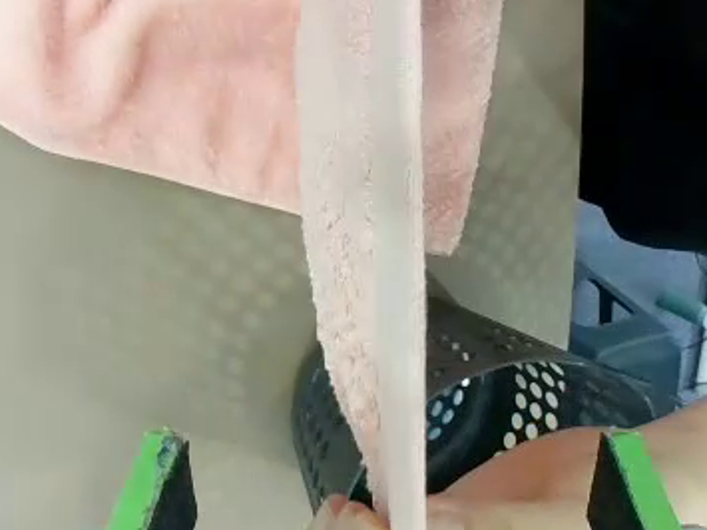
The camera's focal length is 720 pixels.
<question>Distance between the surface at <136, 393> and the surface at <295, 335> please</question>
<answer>They're about 13.6 cm apart.</answer>
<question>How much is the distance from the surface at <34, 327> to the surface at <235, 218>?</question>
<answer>Estimated: 17.5 cm.</answer>
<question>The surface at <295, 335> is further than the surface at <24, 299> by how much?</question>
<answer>Close to 7.8 cm.</answer>
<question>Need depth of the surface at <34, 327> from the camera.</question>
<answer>50.6 cm or so.</answer>
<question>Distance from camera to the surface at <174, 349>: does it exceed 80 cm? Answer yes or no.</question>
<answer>No</answer>
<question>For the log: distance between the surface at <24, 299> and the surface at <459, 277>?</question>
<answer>Close to 35.3 cm.</answer>
